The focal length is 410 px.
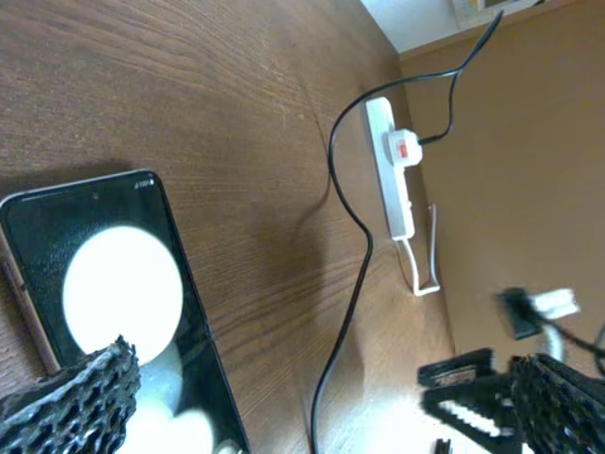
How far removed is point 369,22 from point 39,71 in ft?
2.229

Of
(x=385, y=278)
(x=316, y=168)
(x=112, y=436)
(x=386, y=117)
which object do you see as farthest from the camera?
(x=386, y=117)

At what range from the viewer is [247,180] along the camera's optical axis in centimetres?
27.8

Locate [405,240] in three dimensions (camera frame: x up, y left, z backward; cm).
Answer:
(-2.0, -15.6, -61.1)

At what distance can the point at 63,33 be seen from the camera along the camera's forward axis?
0.178 m

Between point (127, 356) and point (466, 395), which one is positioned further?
point (466, 395)

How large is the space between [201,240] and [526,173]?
0.766 metres

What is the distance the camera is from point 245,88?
0.979 ft

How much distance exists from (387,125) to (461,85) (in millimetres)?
363

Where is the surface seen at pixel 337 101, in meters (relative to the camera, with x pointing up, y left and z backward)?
(0.146, -0.041, -0.475)

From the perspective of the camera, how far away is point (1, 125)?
15.0cm

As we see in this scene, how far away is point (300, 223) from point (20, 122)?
0.208 m

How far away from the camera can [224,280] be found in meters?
0.238

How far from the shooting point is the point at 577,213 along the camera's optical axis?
74.8 cm

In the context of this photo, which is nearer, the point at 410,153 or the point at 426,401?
the point at 426,401

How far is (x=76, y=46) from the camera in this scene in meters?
0.182

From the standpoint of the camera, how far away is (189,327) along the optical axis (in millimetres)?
201

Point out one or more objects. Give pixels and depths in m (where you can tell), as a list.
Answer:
- socket [391,164]: 0.578 m
- cable [358,283]
